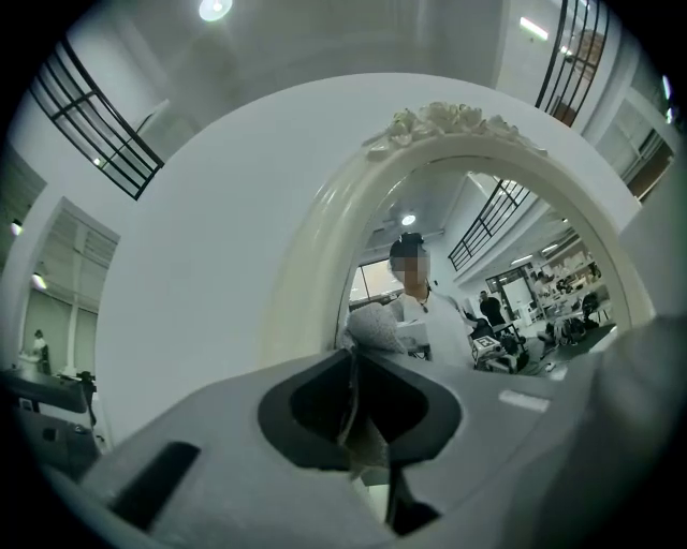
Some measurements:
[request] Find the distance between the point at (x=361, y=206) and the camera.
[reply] 12.8 cm
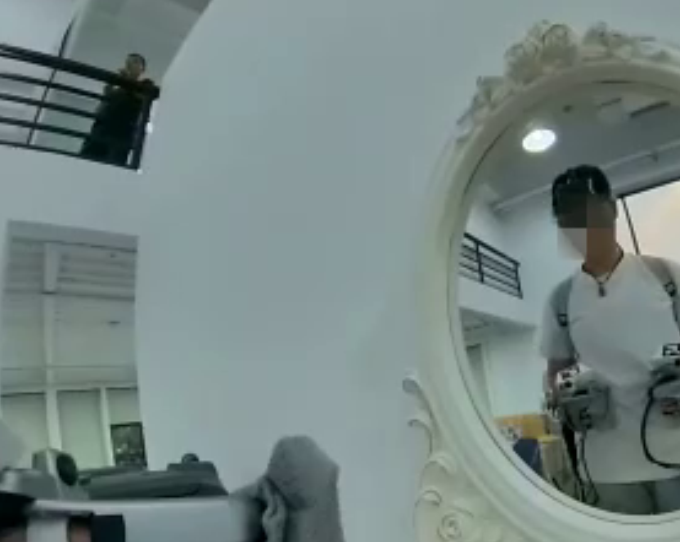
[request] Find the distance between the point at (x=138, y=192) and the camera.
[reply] 228.2 cm
